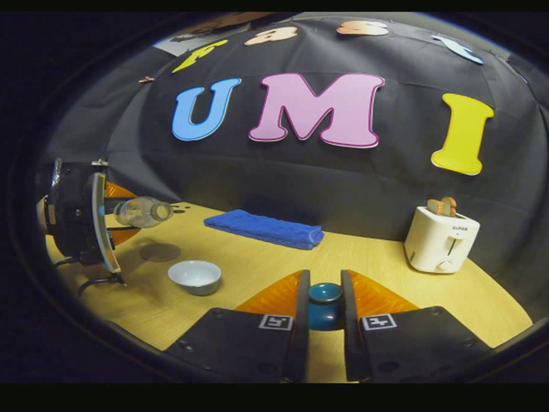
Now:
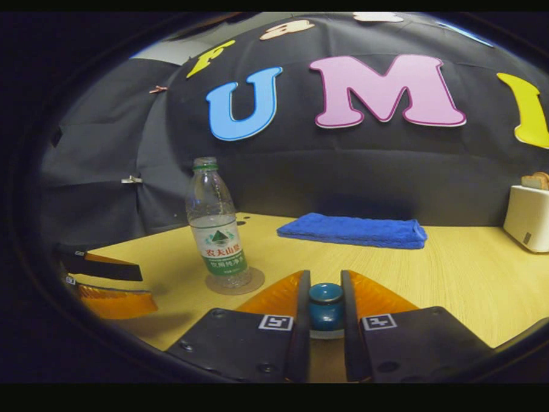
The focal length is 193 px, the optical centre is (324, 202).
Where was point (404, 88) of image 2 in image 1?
[330, 109]
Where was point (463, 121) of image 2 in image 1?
[374, 144]
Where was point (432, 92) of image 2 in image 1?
[355, 114]
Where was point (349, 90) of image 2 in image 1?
[282, 108]
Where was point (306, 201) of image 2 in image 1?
[234, 199]
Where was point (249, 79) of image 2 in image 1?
[213, 86]
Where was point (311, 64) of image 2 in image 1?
[264, 79]
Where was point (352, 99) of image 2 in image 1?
[282, 116]
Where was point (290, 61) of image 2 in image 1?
[250, 73]
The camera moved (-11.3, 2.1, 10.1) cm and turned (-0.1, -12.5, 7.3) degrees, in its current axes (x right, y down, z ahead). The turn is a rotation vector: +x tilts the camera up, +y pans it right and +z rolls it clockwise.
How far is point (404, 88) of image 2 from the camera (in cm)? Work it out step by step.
In image 1: (330, 109)
Lens distortion: too large to triangulate
Depth by eye ≈ 35.4 cm
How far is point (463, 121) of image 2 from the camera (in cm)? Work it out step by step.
In image 1: (374, 144)
Lens distortion: too large to triangulate
Depth by eye ≈ 32.2 cm
